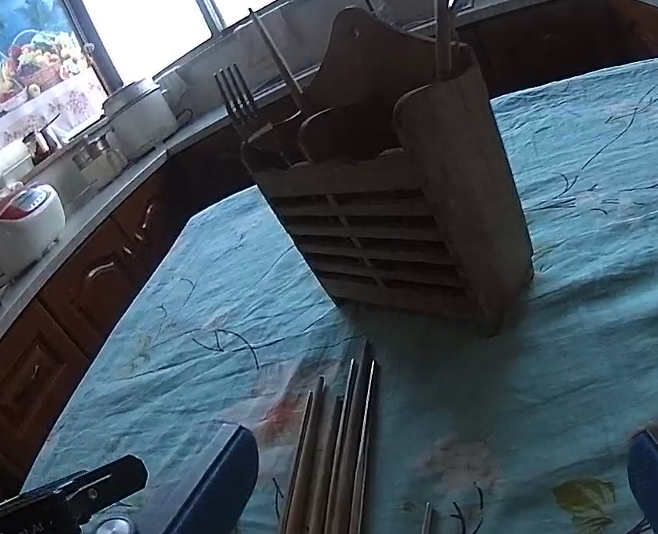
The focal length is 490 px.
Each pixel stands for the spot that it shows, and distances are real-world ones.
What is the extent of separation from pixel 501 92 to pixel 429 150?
1.144 meters

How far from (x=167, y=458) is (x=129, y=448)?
60 millimetres

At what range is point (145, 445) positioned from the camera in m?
0.342

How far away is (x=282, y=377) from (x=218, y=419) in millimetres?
57

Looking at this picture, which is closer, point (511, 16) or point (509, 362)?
point (509, 362)

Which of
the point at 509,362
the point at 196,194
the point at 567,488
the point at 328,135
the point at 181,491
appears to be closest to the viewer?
the point at 181,491

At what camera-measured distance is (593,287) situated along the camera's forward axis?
24.1 cm

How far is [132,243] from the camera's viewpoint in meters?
1.386

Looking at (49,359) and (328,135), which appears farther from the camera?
(49,359)

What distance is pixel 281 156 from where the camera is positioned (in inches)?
12.10

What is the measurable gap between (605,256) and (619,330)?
0.062 m

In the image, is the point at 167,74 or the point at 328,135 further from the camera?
the point at 167,74

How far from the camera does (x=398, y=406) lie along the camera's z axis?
0.821ft

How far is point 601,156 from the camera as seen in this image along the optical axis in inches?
13.59

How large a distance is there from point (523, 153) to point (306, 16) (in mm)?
1591

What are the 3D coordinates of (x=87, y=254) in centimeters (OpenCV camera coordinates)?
(-68.1, -4.1, 123.4)

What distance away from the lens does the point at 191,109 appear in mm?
2067

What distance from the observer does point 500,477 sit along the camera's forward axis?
18.5cm

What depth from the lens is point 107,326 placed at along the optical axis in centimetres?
123.9

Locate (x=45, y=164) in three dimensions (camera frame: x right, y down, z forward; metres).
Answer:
(-1.170, -0.414, 1.687)

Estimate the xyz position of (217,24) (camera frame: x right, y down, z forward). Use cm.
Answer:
(-56.4, -110.0, 200.0)

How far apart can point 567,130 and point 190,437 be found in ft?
1.377

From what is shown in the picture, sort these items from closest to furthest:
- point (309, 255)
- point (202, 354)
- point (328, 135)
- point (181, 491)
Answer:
1. point (181, 491)
2. point (328, 135)
3. point (309, 255)
4. point (202, 354)
